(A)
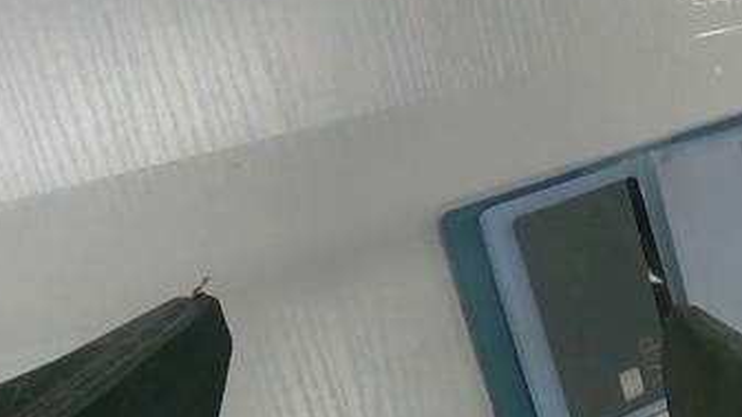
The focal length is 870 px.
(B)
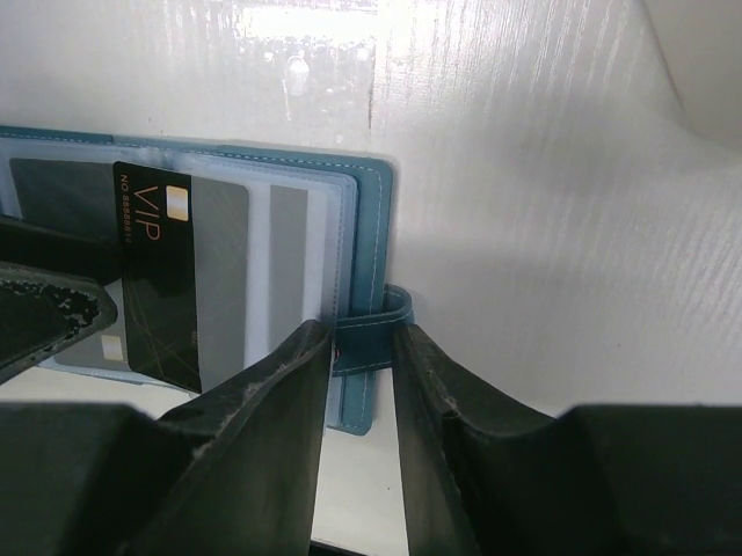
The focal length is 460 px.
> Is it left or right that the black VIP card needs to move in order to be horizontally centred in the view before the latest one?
Left.
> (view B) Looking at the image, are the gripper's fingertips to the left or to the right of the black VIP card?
Right.
